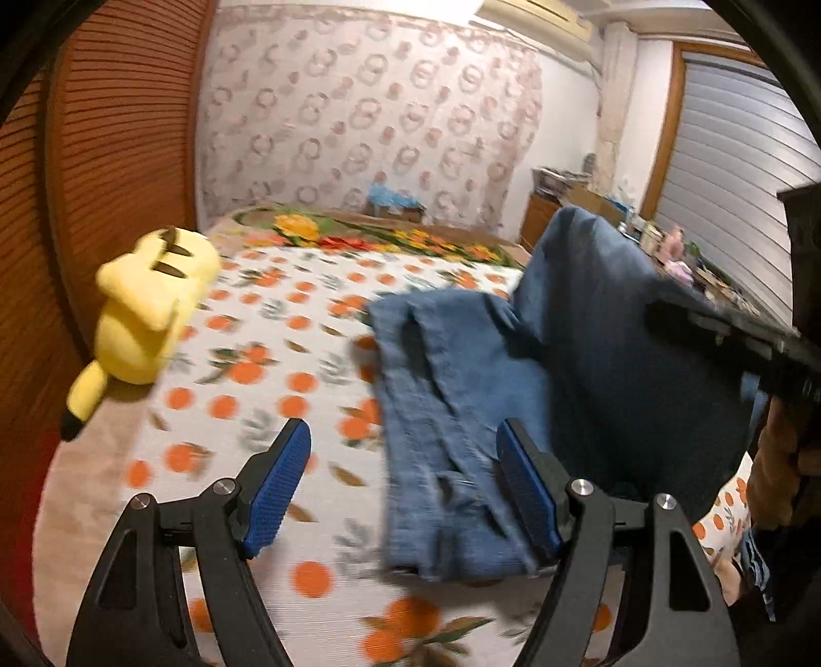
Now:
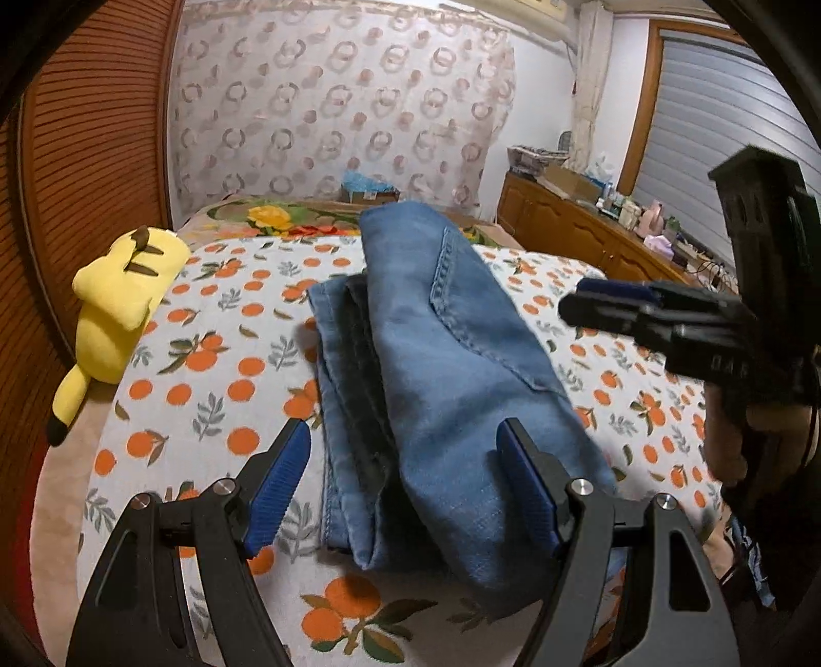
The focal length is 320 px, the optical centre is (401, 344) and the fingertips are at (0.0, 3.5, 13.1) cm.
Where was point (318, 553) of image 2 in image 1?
[382, 574]
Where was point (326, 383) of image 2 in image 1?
[387, 402]
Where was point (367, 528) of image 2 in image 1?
[433, 546]
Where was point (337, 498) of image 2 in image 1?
[402, 518]
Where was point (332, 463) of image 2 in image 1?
[397, 483]
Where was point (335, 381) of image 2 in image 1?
[398, 400]
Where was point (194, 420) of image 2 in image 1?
[241, 436]
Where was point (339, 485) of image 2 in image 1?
[405, 504]
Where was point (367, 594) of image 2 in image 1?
[427, 613]
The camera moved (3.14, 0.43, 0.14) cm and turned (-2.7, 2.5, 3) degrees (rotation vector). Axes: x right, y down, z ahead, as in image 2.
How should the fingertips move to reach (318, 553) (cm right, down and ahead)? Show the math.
Same point in image 1: (382, 574)
Lens distortion: too large to triangulate
Depth by eye ≈ 13.3 cm
Right of the camera ≈ -4.2 cm
Down from the camera ≈ 10.6 cm
Offset = (right, down, depth) - fingertips = (-4.2, 10.6, 13.3) - (0.0, 3.5, 13.1) = (-4.2, 7.1, 0.2) cm
Is that point where the fingertips would close? no
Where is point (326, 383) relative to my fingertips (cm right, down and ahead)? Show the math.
Same point in image 1: (387, 402)
Lens distortion: small
Without the rotation = (387, 402) rotated by (2.7, -2.5, -3) degrees = (376, 388)
Shift in x = 376 - 326 = 50 px
Pixels from centre = 376 - 401 = -25 px
Depth = (focal length * move right - pixels from centre * move ahead) / shift = (320 * 3.14 - (-25) * 0.14) / 50 = (1004.8 - (-3.5)) / 50 = 1008.3 / 50 = 20.2 cm
Right of the camera = (x - centre x) * depth / focal length = (326 - 401) * 20.2 / 320 = -4.7 cm
Down from the camera = (y - centre y) * depth / focal length = (383 - 344) * 20.2 / 320 = 2.5 cm
Offset = (right, down, depth) - fingertips = (-4.7, 2.5, 20.2) - (0.0, 3.5, 13.1) = (-4.7, -1.0, 7.1) cm
Is that point where the fingertips would close? no
